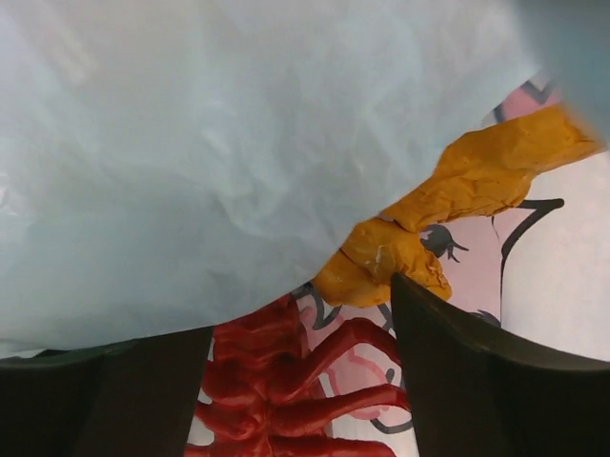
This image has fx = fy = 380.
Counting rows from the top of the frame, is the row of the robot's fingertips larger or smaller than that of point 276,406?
Smaller.

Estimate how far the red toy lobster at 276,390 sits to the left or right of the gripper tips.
Left 0.9 centimeters.

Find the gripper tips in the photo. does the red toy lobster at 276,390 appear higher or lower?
Lower.

